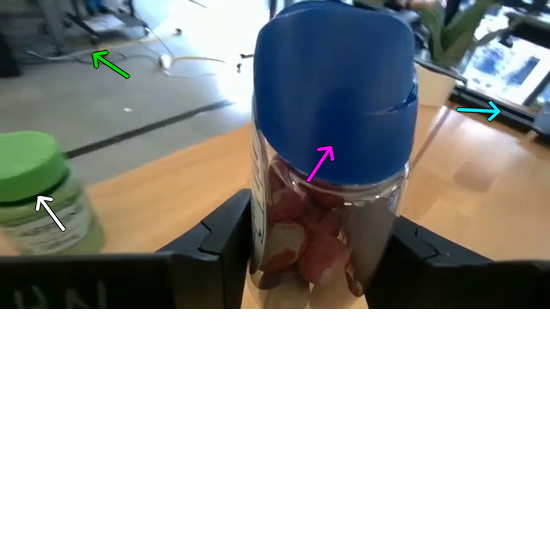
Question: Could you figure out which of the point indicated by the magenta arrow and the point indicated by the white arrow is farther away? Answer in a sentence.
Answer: For the point indicated by the magenta arrow versus the point indicated by the white arrow, the deeper object is the point indicated by the white arrow.

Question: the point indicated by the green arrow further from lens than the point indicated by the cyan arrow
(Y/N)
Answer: Y

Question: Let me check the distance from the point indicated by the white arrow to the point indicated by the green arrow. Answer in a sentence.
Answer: The straight-line distance between the point indicated by the white arrow and the point indicated by the green arrow is 2909 millimetres.

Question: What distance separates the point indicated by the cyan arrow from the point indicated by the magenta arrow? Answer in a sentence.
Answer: The real-world distance between the point indicated by the cyan arrow and the point indicated by the magenta arrow is approximately 764 millimetres.

